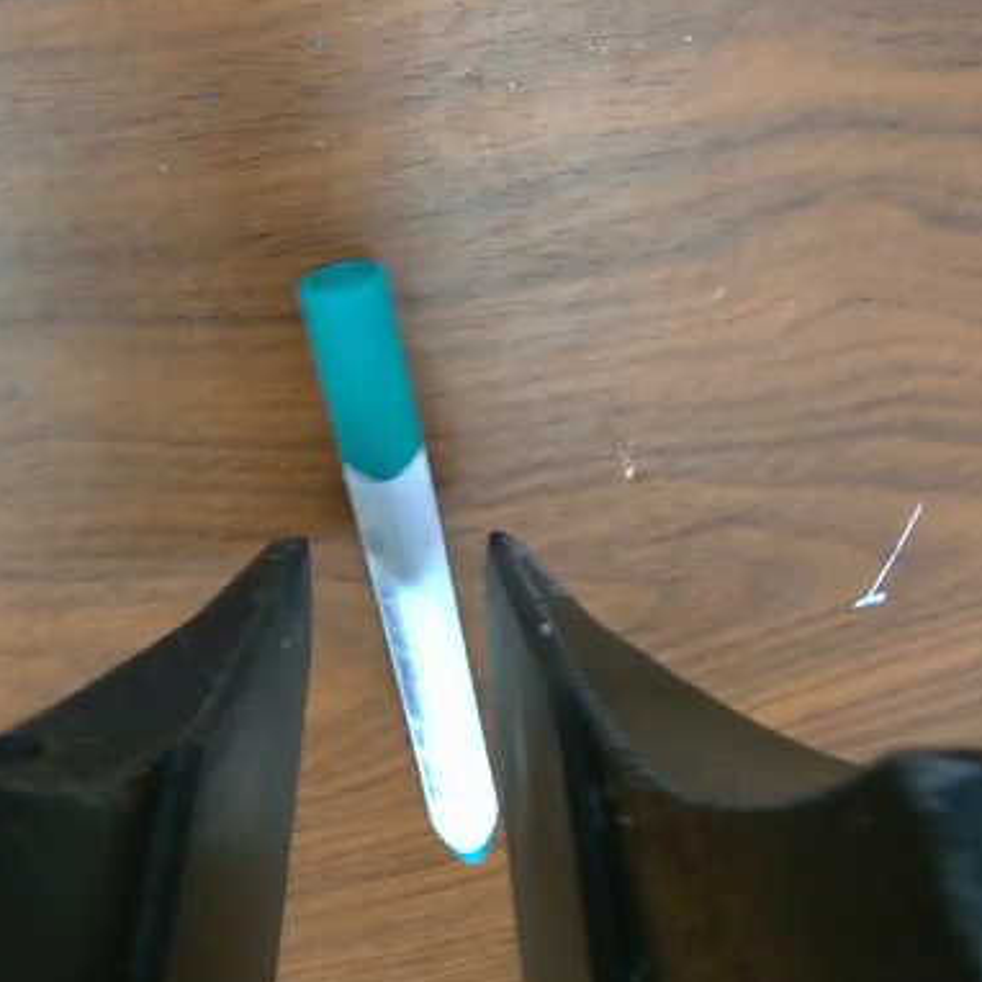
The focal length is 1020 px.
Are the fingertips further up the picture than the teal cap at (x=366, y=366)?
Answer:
no
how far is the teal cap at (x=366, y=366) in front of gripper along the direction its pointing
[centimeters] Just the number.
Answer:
1.8
